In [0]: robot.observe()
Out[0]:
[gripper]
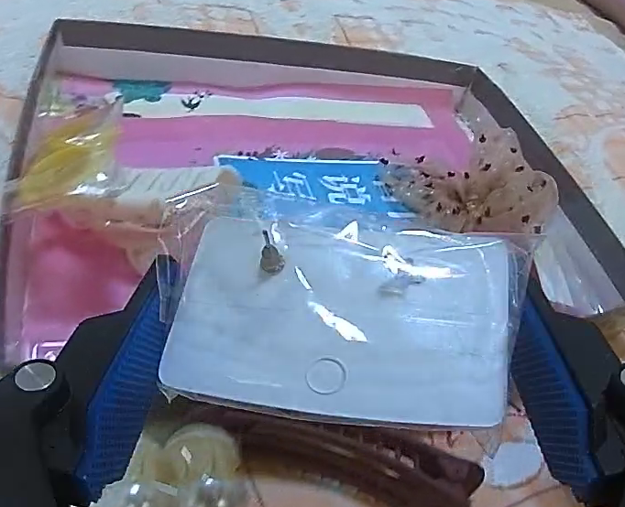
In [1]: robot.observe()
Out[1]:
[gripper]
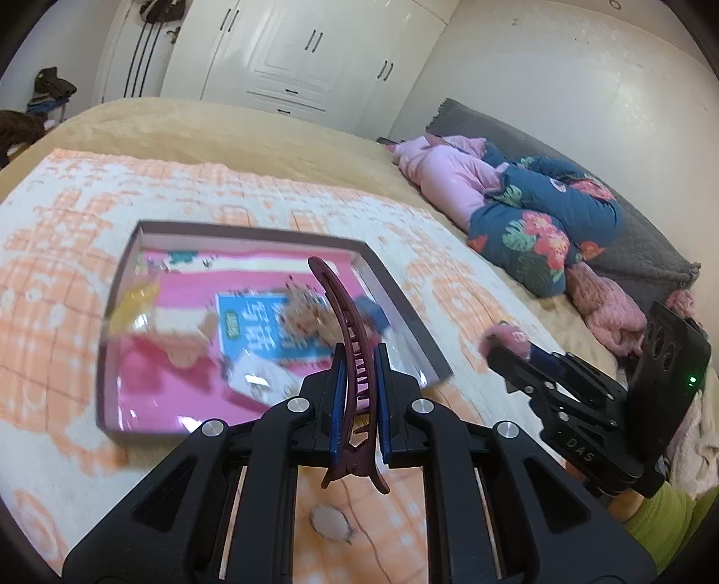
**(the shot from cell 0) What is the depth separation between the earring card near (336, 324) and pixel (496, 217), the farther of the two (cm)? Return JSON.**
{"estimate_cm": 17.0}

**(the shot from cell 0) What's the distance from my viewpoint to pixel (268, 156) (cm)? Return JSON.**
{"estimate_cm": 31.8}

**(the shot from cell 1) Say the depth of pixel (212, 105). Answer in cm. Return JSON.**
{"estimate_cm": 104.7}

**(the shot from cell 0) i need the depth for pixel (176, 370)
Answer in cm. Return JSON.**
{"estimate_cm": 10.3}

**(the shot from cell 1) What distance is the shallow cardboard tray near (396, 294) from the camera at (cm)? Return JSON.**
{"estimate_cm": 34.0}

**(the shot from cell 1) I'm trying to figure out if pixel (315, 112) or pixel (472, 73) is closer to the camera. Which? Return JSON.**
{"estimate": "pixel (472, 73)"}

